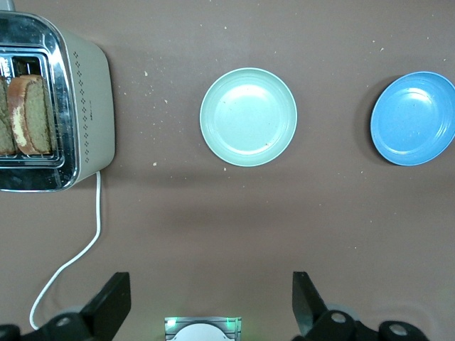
Real-world size check: the bread slice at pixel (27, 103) or the plate at pixel (249, 108), which is smaller?

the bread slice

To put the plate at pixel (249, 108) where the toaster is, should it go right or left in the photo?

left

Answer farther or closer: relative to the camera, which way must the toaster move to reach the plate at pixel (249, 108)?

farther

